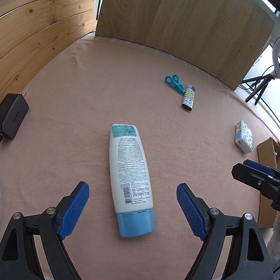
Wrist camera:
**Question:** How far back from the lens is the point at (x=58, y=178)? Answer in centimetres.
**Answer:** 14.9 cm

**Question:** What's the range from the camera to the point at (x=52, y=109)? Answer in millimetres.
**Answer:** 188 mm

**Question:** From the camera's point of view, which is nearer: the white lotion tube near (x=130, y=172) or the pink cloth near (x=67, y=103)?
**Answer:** The white lotion tube

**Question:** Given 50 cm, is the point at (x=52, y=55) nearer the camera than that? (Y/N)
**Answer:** Y

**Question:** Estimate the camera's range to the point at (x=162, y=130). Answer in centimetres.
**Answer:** 22.3 cm

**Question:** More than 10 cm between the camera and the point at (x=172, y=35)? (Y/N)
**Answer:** Y

